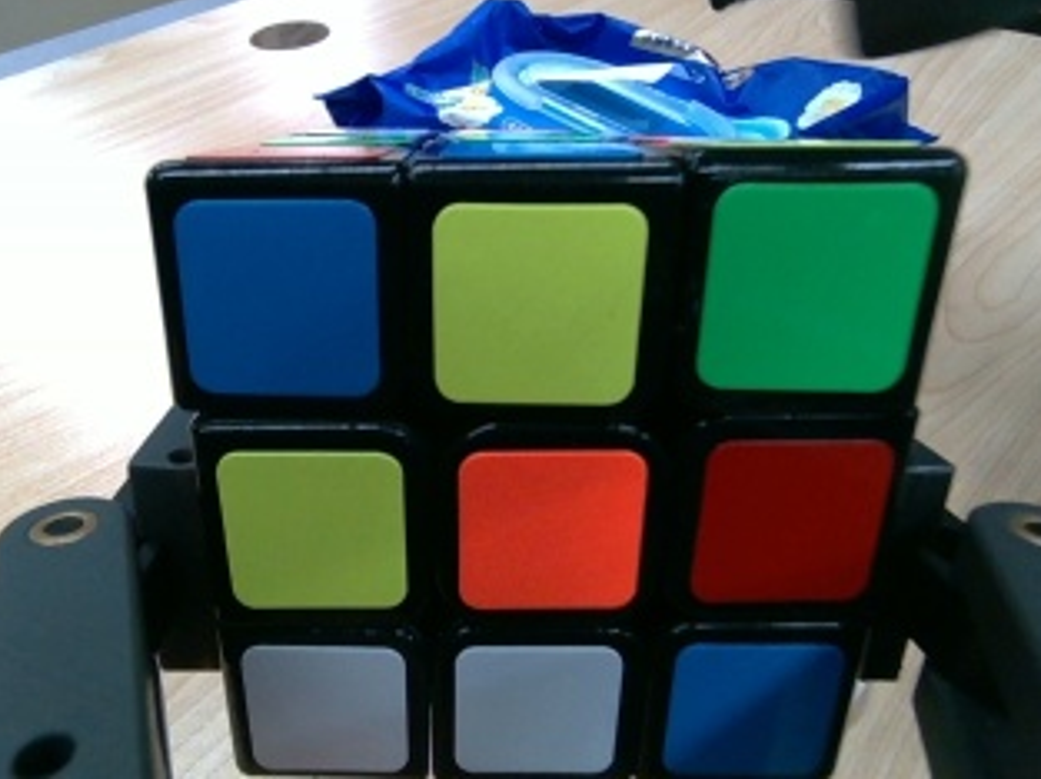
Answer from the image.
How far is the cube @ (547, 464) from me, looking through this camera? Measure in mm.
67 mm
Determine whether the cube @ (547, 464) is narrower than 40 mm. Write 1 for yes and 0 for no.
1
